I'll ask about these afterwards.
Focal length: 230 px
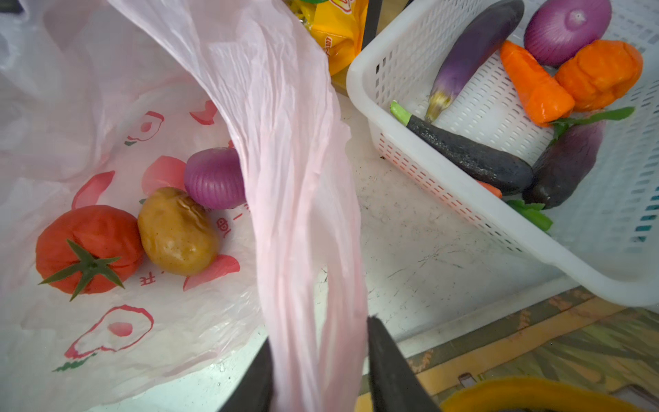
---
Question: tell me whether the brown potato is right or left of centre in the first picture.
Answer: left

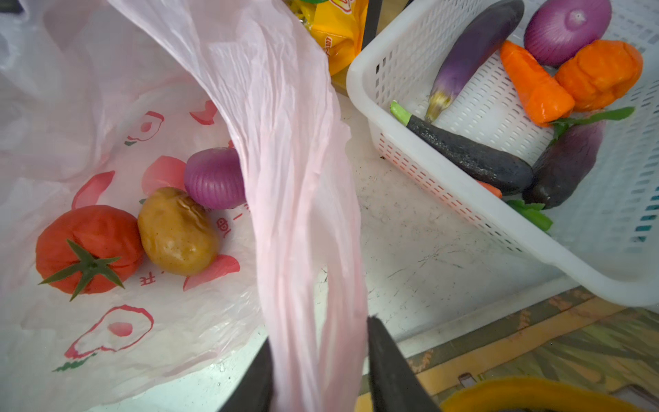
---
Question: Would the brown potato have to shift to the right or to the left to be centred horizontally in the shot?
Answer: right

